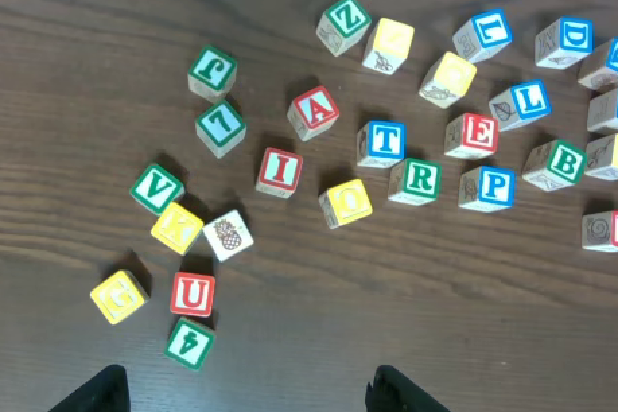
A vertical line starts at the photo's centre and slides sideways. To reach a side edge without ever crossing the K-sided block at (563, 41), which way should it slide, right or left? left
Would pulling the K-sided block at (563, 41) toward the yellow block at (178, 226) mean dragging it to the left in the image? yes
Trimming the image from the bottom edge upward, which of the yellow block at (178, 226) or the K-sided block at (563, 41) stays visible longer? the K-sided block
